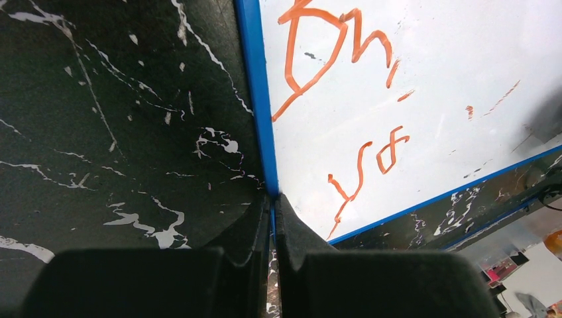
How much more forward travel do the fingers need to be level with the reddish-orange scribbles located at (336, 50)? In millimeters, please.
The reddish-orange scribbles located at (336, 50) lies ahead of the gripper tips, along the gripper axis, by 14 mm.
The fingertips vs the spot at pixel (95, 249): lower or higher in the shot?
In the shot, the fingertips appear higher than the spot at pixel (95, 249).
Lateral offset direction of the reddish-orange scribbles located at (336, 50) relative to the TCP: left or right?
To line up with the reddish-orange scribbles located at (336, 50), the gripper must shift right.
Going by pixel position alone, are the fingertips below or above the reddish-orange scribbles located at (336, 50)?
In the photo, the fingertips are below the reddish-orange scribbles located at (336, 50).
